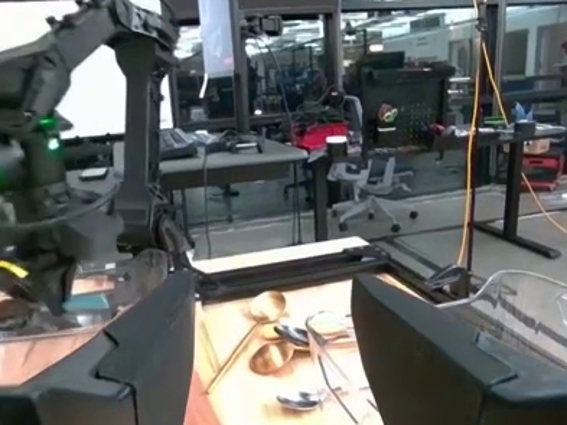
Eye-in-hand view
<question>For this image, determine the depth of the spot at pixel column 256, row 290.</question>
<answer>71.3 cm</answer>
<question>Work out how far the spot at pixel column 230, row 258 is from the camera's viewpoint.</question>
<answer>83.3 cm</answer>
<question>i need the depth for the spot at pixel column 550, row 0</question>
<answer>428.5 cm</answer>
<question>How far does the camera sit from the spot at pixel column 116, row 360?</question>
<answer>6.1 cm</answer>
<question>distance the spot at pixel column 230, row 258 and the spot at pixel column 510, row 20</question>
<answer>431.9 cm</answer>
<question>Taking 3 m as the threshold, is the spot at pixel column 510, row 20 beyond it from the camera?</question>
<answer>yes</answer>
